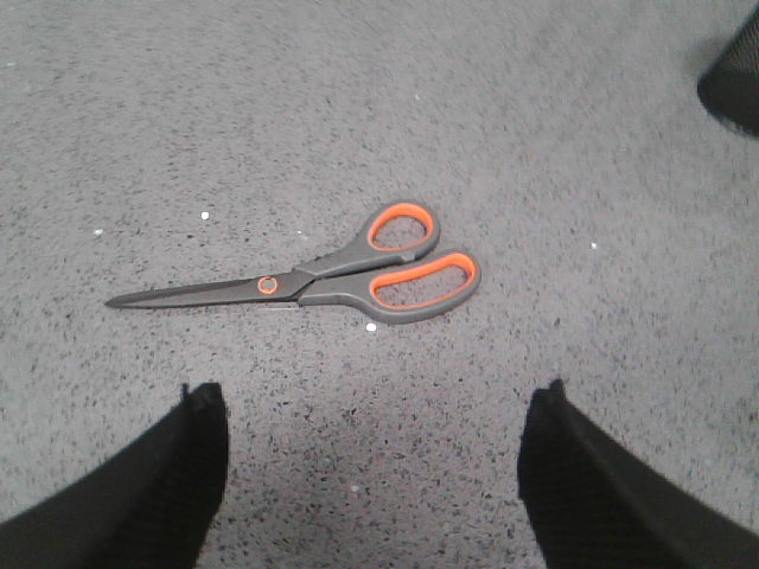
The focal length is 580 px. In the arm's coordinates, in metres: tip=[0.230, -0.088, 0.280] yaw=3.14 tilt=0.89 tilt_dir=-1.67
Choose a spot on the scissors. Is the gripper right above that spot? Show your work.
Scissors: at (340, 277)
Spot straight below the gripper: (321, 525)
Error right in the image ~ 0.002 m
Error up in the image ~ 0.122 m
Image right, in the arm's axes = (cos(yaw), sin(yaw)) = (cos(3.14), sin(3.14)) = (-1.000, 0.002)
Image up, in the arm's axes = (-sin(yaw), cos(yaw)) = (-0.002, -1.000)
Move = error right * image right + error up * image up = 0.002 * (-1.000, 0.002) + 0.122 * (-0.002, -1.000) = (-0.002, -0.122) m
Target = tip + move = (0.230, -0.088) + (-0.002, -0.122) = (0.228, -0.210) m
Distance to move = sqrt((-0.002)**2 + (-0.122)**2) = 0.122 m
Lined up (within 0.02 m)? 0.122 >= 0.02, so no
